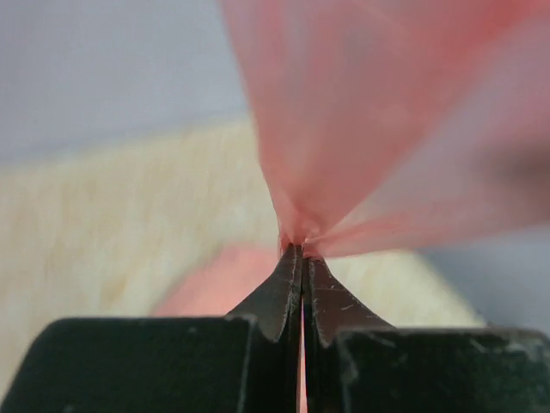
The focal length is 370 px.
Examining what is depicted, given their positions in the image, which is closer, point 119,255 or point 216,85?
point 119,255

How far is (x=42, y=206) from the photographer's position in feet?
1.877

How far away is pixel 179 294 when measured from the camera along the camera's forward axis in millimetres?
538

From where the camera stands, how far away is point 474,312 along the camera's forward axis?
0.756m

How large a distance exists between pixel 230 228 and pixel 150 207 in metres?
0.137

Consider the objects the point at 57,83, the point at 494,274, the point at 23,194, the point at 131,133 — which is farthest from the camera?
the point at 494,274

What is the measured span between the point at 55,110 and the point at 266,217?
1.233ft

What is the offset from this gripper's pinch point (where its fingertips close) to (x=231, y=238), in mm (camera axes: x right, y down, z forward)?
(-86, 37, 504)

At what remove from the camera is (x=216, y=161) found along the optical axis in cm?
76.1

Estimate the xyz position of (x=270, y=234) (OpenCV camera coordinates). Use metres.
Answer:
(-0.008, 0.052, 0.691)

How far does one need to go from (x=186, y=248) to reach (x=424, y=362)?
0.603 meters

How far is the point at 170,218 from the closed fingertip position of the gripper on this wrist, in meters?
0.522

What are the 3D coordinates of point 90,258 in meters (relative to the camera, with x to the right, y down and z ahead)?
(-0.261, 0.074, 0.546)

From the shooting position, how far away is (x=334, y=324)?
0.245 ft

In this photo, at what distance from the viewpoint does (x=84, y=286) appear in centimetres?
52.0

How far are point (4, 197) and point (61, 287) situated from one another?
16.9cm

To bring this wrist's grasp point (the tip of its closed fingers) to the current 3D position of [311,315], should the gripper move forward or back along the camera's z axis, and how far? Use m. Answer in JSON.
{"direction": "back", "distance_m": 0.067}

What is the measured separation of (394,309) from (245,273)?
29.5 cm

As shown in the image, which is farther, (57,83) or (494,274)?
(494,274)

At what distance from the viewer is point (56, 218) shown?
1.859 ft

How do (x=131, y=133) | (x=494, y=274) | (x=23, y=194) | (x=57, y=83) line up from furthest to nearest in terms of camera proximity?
(x=494, y=274) → (x=131, y=133) → (x=23, y=194) → (x=57, y=83)

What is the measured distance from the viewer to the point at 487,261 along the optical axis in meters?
0.750

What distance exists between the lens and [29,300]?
1.593 ft

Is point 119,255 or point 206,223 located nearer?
point 119,255

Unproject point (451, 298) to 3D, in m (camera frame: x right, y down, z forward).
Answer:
(0.371, 0.193, 0.752)

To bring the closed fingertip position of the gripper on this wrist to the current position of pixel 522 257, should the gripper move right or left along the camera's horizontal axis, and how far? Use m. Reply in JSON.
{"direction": "right", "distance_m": 0.478}

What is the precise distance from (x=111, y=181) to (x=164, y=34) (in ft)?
0.827
